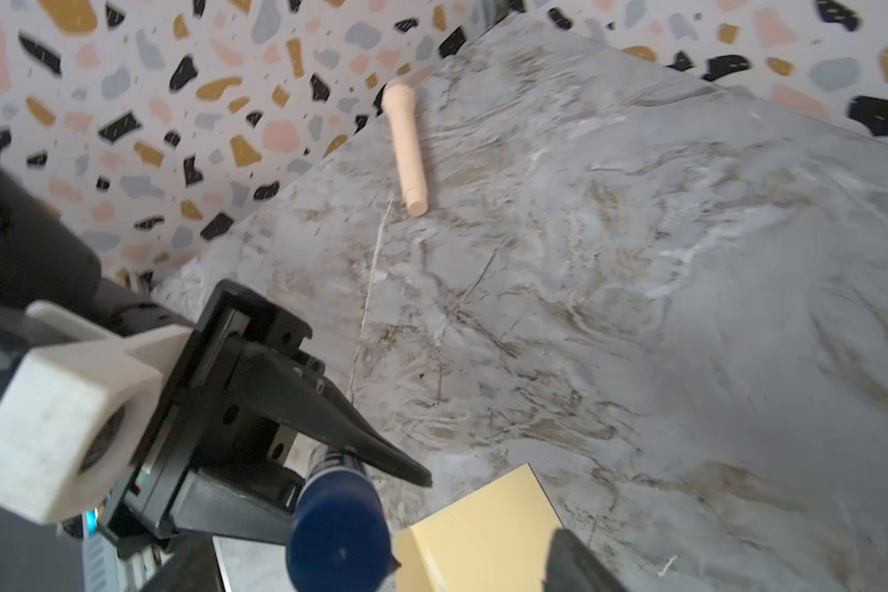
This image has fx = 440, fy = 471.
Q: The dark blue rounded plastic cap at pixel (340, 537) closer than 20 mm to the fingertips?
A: Yes.
